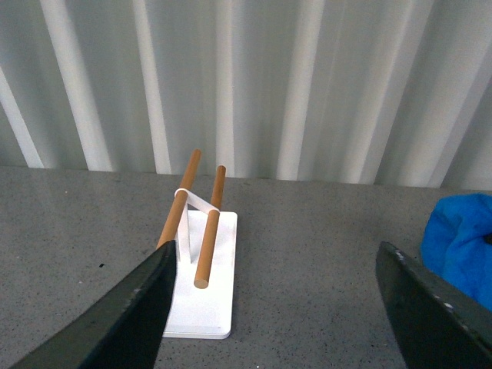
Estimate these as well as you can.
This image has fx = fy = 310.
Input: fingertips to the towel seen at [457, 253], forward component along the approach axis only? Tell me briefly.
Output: 7.5 in from the fingertips.
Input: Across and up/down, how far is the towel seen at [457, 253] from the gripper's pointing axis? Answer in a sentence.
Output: Move 9.3 in to the right and 6.8 in down.
